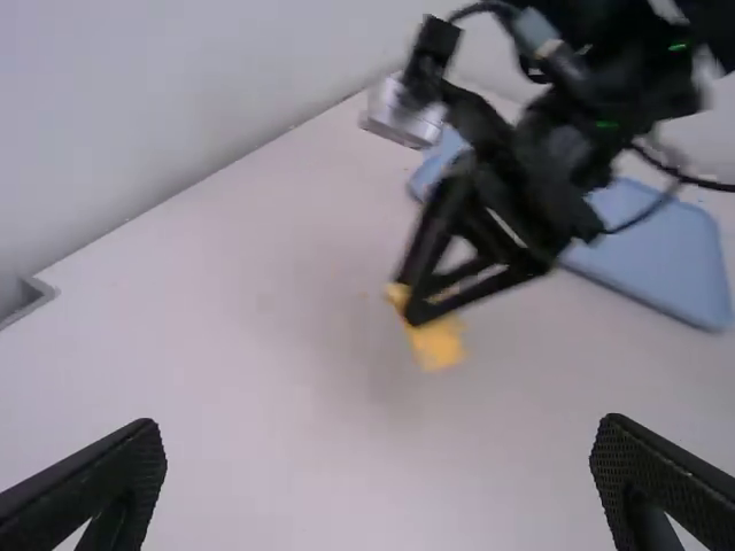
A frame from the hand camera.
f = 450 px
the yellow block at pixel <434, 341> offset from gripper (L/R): right by 0.031 m
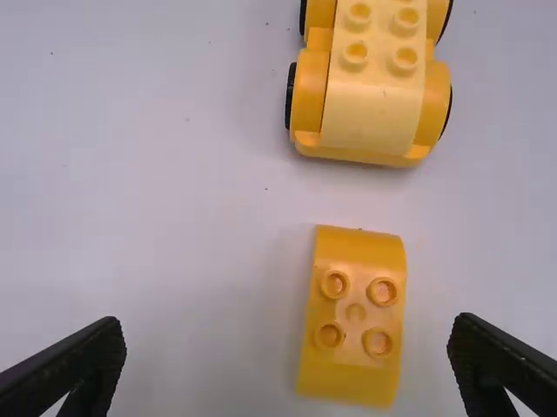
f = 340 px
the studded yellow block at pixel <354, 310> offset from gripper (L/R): right by 0.022 m
